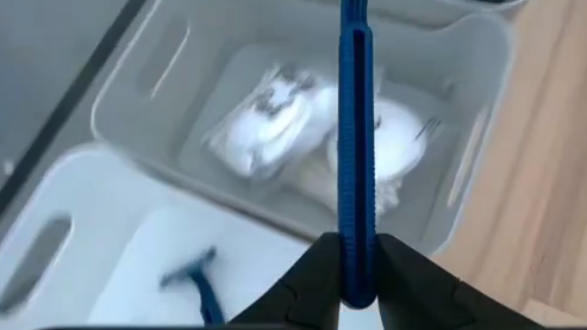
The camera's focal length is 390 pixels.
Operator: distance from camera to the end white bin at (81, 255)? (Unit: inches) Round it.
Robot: 9
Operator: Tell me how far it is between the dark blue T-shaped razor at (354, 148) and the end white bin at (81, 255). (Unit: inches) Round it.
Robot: 8
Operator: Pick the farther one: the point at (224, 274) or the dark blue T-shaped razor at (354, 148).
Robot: point at (224, 274)
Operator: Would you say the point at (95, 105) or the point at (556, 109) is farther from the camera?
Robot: point at (556, 109)
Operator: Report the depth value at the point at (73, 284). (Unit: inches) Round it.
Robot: 9
